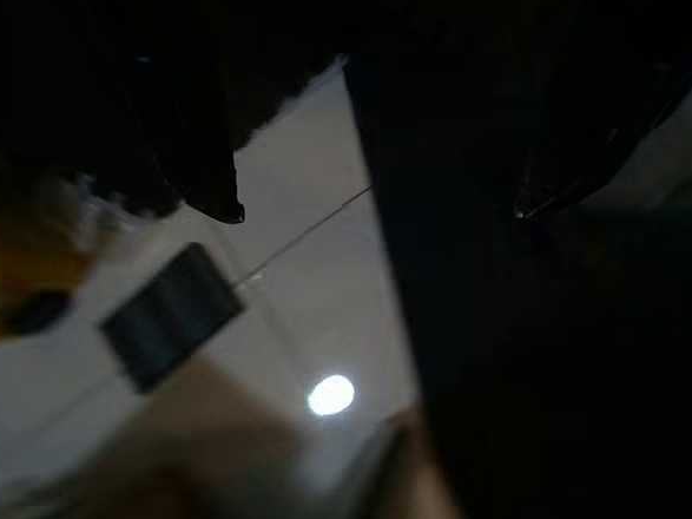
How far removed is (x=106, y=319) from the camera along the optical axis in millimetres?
796

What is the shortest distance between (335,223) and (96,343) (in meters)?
0.473

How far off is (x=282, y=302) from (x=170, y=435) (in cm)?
30.5

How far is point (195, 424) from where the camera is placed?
77.2 centimetres

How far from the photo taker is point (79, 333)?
0.808m

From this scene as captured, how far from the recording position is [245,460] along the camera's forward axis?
0.761 meters

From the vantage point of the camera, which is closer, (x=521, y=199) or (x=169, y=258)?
(x=521, y=199)

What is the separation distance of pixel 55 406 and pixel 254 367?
1.227ft

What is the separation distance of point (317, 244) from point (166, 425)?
0.402 metres

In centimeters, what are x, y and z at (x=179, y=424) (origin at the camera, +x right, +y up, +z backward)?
(-27.9, -27.7, -77.5)

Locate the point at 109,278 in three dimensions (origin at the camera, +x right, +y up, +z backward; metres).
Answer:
(-0.412, -0.034, -0.807)

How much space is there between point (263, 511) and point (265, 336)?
11.52 inches

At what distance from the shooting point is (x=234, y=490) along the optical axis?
76.8 cm

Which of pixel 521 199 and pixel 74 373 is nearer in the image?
pixel 521 199

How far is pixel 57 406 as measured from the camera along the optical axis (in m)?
0.806

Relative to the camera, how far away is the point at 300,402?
0.734 meters

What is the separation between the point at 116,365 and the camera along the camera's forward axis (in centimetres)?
79.1

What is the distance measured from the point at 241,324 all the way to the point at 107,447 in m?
0.326

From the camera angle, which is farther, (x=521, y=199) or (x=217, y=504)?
(x=217, y=504)

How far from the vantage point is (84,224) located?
28.81 inches

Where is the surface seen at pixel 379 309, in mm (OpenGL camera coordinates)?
(48, -74, -684)
